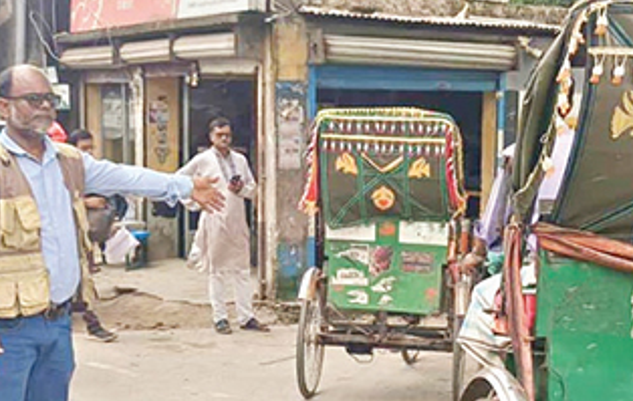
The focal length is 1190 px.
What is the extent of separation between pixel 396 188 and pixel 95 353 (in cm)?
315

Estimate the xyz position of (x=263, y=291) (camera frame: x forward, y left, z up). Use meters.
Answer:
(11.93, 0.54, -0.91)

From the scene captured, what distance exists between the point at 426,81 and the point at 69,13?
5.95 m

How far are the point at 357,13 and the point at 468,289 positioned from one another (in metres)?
5.00

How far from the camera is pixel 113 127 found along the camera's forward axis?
1602cm

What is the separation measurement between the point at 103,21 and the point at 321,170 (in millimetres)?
7860

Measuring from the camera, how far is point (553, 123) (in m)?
3.59

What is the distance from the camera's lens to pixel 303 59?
11.7m

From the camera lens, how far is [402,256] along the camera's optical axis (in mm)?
7938

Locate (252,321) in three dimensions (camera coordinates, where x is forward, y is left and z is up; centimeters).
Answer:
(1061, 57, -108)

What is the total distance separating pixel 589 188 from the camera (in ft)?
11.9

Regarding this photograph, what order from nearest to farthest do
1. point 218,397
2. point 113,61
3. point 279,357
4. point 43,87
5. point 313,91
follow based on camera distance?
point 43,87 → point 218,397 → point 279,357 → point 313,91 → point 113,61

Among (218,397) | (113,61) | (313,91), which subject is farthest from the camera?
(113,61)

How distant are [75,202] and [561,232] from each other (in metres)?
2.04

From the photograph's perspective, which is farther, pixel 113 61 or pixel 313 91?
pixel 113 61

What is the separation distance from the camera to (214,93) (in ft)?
49.8

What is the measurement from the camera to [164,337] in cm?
1039

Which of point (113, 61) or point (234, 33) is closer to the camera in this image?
point (234, 33)

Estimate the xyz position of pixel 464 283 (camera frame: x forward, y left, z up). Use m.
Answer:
(7.66, -0.95, -0.53)

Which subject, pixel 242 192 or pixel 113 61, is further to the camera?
pixel 113 61

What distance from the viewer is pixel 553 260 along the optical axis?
367cm

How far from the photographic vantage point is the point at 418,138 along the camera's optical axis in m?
7.79

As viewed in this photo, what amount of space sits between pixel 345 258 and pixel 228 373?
1.41 m
